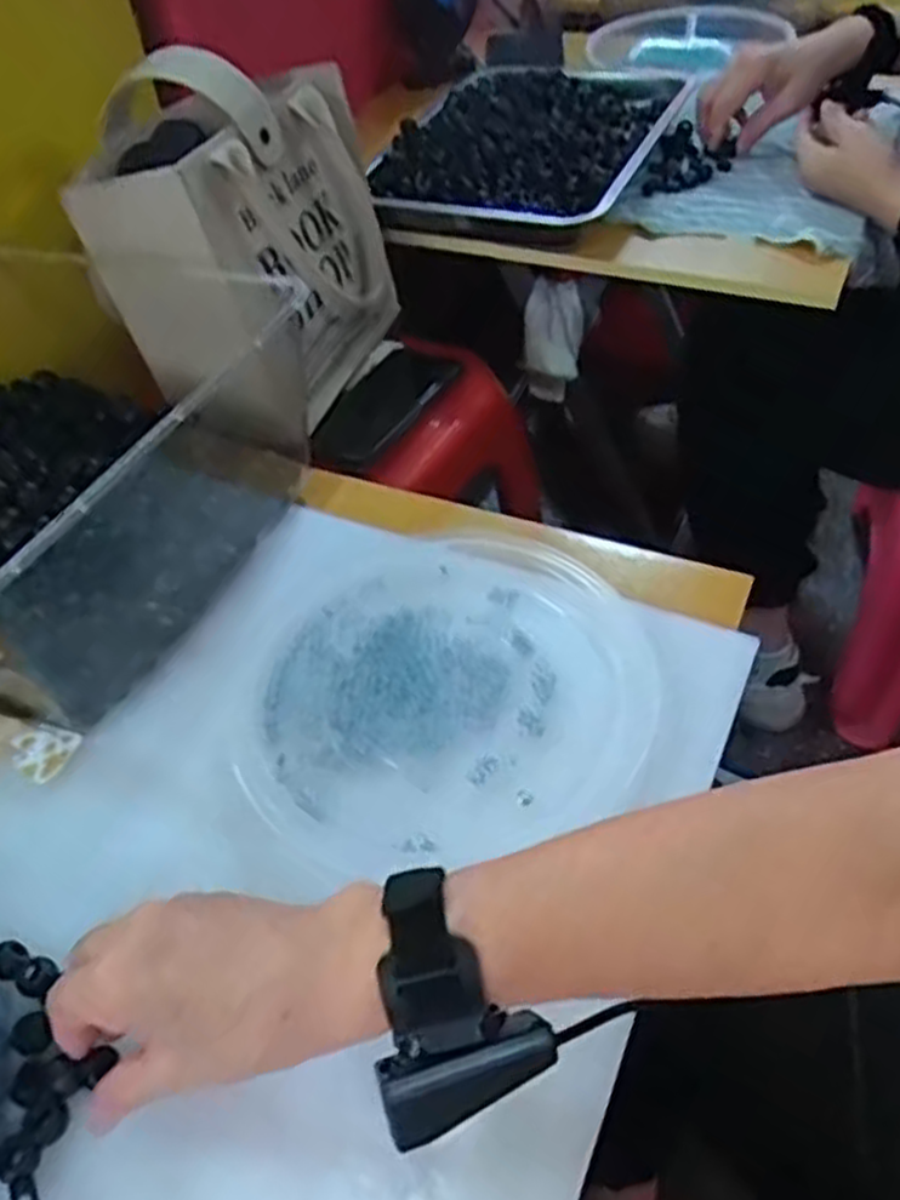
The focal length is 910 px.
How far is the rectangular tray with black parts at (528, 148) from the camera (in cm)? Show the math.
Edge pixels: (377, 212), (691, 82)
True size ~ 33.9 cm
Size in the image = sqrt((691 - 377)**2 + (212 - 82)**2) = 340 px
Distance = focal length * true size / size in the image = 910 * 33.9 / 340 = 90.7 cm
